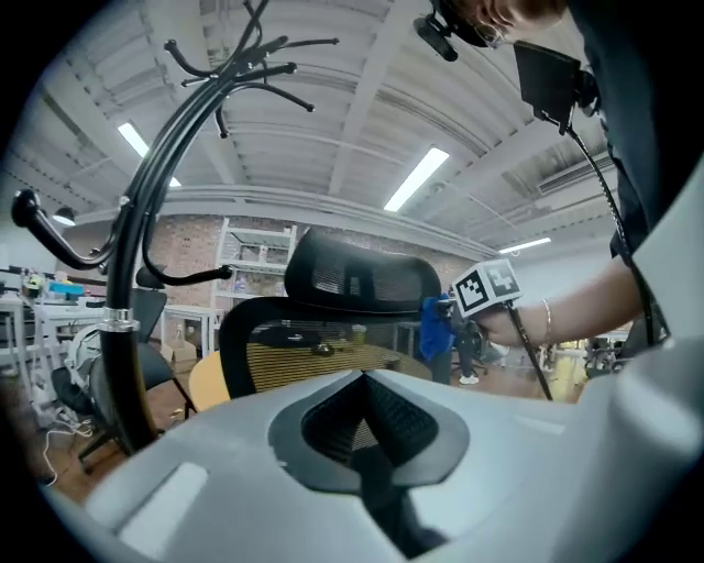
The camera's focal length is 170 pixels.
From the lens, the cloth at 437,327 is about 37.0 centimeters away.
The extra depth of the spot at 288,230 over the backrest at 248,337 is 185.2 centimeters.
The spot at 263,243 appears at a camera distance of 239.8 centimeters.
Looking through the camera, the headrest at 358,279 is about 32.0 centimeters away.
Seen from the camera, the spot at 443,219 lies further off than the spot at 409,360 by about 265.4 centimeters.
